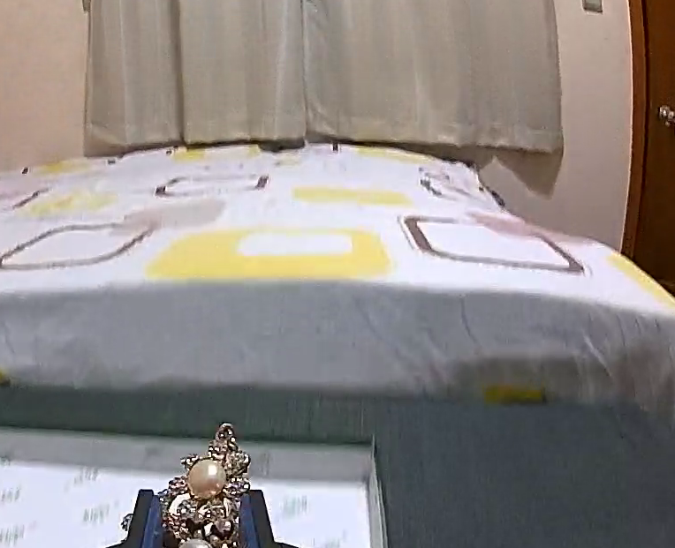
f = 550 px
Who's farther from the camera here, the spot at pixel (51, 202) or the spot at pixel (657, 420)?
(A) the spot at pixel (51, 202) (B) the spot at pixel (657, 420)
(A)
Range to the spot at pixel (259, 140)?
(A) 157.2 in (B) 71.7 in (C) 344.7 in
(B)
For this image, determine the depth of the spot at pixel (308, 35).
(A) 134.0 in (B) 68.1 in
(B)
